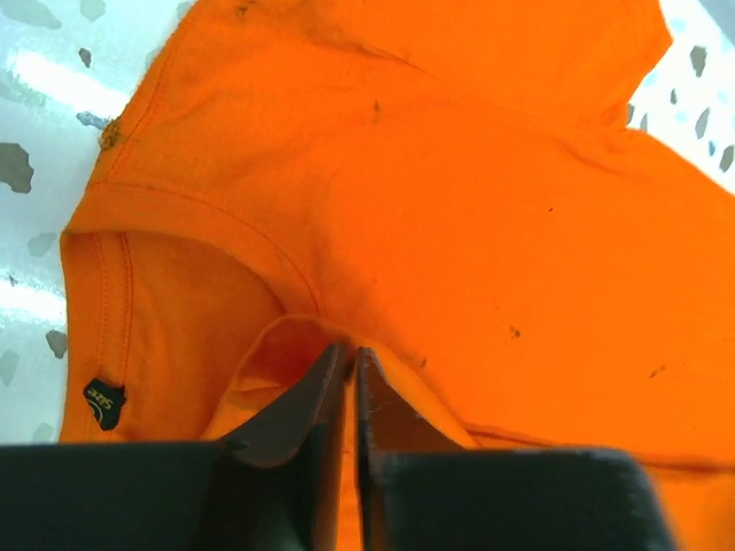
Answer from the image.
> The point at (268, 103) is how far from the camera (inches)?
About 7.3 inches.
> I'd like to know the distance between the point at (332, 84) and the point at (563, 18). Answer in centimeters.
About 12.9 centimeters.
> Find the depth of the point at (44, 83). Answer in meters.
About 0.159 meters.
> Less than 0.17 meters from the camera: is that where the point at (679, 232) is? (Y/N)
N.
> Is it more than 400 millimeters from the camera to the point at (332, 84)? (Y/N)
N.
